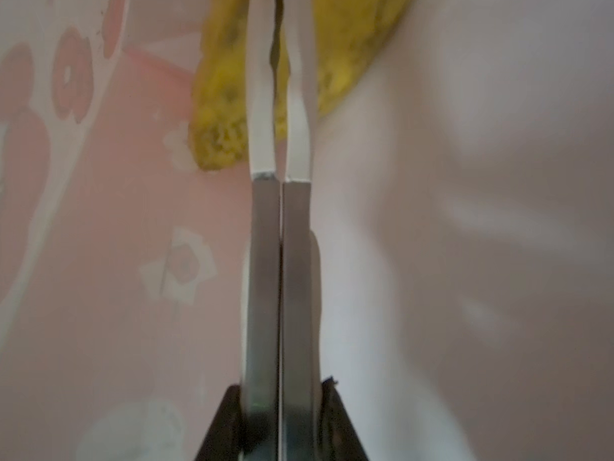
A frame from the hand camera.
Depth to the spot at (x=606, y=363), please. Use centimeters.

10.3 cm.

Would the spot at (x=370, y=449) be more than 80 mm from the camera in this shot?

Yes.

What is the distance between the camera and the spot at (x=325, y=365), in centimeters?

19.6 cm.

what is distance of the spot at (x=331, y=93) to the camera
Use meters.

0.166 m.

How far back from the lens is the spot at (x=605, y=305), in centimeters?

10.3 cm.

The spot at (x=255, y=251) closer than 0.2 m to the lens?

Yes.

